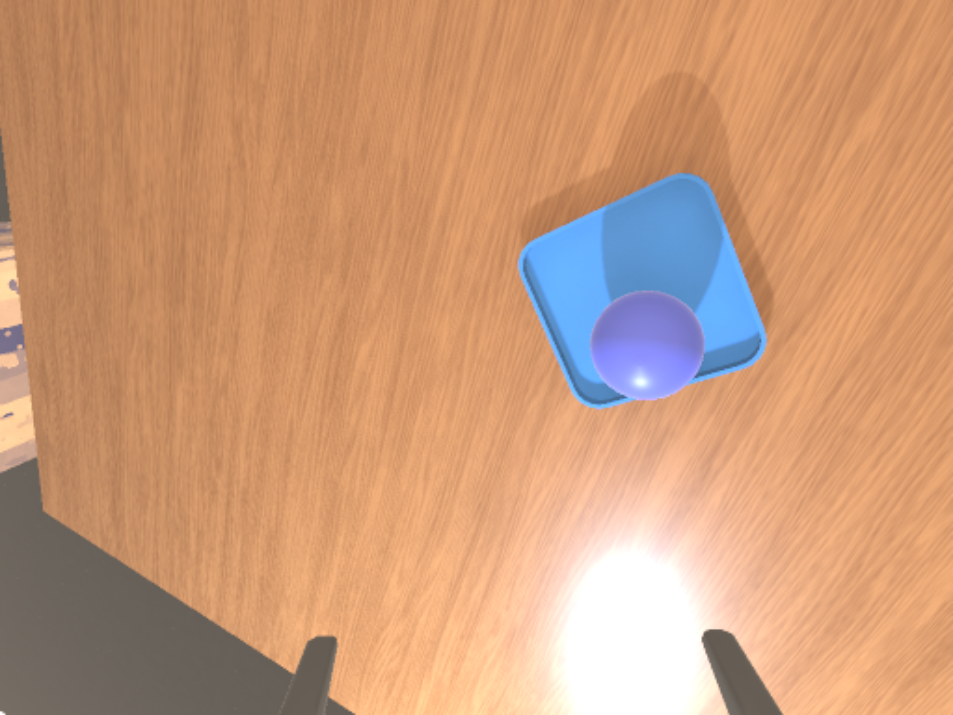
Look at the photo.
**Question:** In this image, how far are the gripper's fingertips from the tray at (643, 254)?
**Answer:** Around 234 mm

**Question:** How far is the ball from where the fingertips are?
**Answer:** Around 175 mm

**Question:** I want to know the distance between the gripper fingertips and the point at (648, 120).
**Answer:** Around 257 mm

